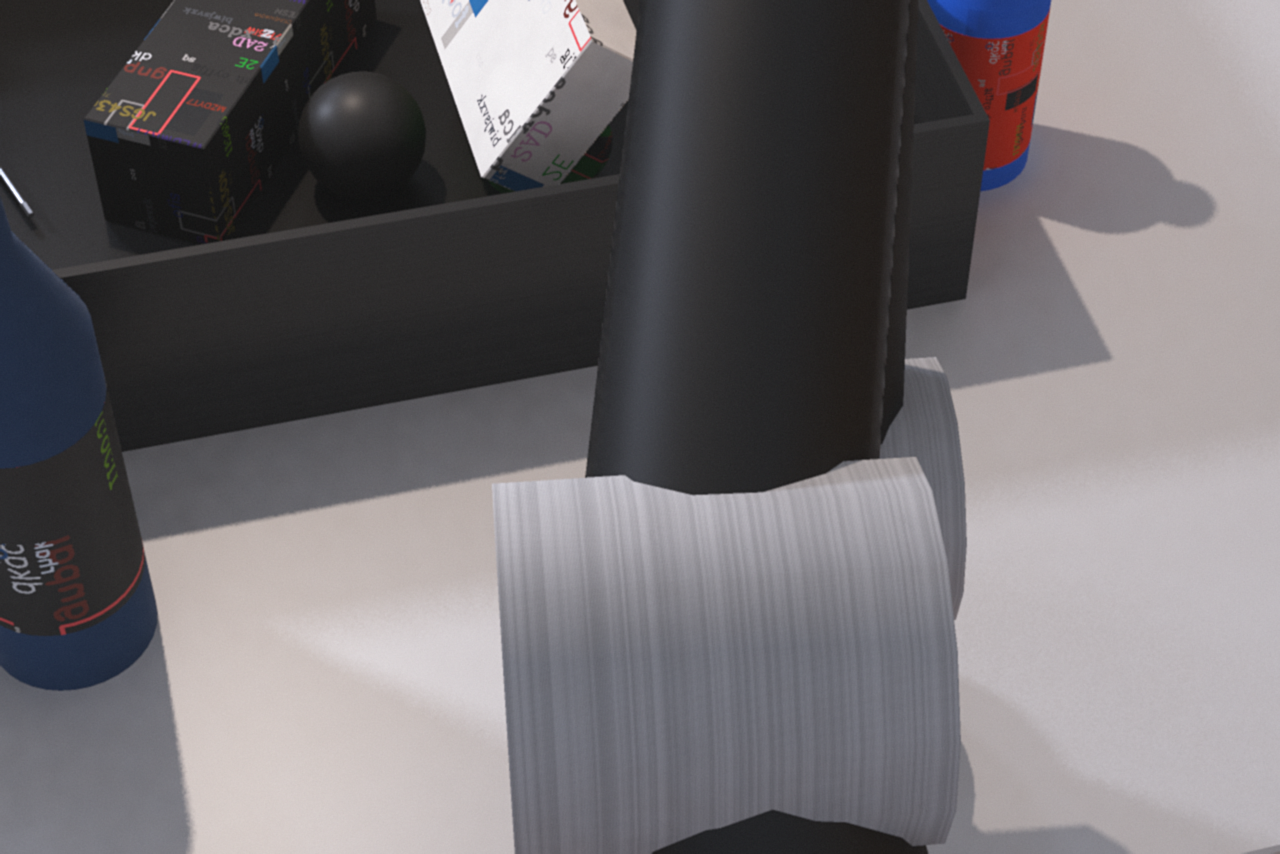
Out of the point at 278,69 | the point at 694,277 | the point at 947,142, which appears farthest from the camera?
the point at 278,69

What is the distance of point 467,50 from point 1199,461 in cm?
41.3

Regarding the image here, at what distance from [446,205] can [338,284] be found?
0.06 metres

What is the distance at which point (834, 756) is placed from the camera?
0.62 meters

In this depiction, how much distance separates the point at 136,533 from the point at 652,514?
513mm

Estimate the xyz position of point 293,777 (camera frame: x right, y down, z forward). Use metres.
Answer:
(-0.150, 0.152, 1.091)

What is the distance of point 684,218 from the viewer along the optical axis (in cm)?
68.3

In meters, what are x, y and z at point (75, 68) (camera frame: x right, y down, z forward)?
(-0.316, -0.201, 1.408)

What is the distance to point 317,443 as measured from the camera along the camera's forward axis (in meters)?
1.22

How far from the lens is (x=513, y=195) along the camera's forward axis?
1.16m

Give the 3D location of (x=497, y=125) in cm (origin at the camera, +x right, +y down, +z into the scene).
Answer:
(-6.9, -14.5, 121.1)

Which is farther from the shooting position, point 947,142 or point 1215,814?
point 947,142

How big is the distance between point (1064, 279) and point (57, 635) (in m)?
0.54

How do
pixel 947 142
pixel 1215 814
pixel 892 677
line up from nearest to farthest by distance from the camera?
pixel 892 677 < pixel 1215 814 < pixel 947 142

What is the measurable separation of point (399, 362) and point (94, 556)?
20.9 cm

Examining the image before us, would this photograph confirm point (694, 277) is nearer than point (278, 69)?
Yes

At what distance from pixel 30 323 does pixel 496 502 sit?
0.39 meters

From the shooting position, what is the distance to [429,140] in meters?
1.37

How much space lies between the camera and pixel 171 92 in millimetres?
1284

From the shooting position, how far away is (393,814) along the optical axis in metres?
1.08

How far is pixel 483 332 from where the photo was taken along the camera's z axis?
1219mm

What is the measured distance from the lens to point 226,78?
50.86 inches

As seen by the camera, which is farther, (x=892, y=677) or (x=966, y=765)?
(x=966, y=765)
